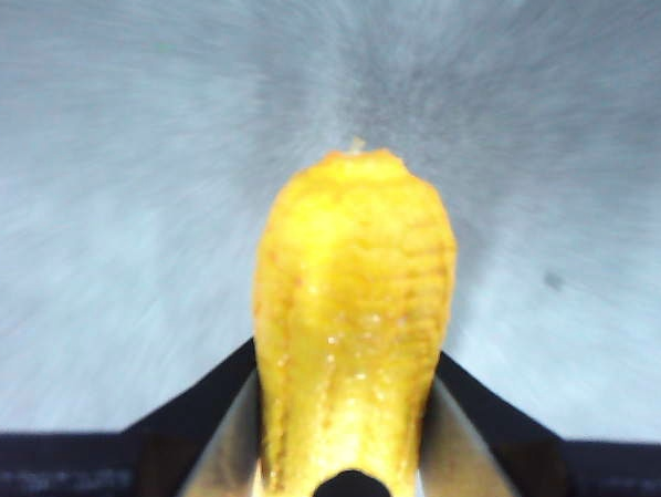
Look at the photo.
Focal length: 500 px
If I'm looking through this camera, how far away is the corn @ [354, 337]? Use mm. Number only.
Answer: 88
Camera distance of point [527, 41]? Use mm. Number only.
Answer: 155
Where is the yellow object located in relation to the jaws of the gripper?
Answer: Between the gripper's jaws
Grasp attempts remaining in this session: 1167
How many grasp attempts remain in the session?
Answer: There are 1167 grasp attempts remaining in the session.
From where this photo was taken, how far away is point [654, 298]? Use mm. Number only.
Answer: 179
Which is the more faraway one, point [539, 86] or point [62, 244]?
Answer: point [62, 244]
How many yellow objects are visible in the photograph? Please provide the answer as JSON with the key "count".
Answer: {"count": 1}
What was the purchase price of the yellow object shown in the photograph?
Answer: The purchase price cannot be determined from the photograph.
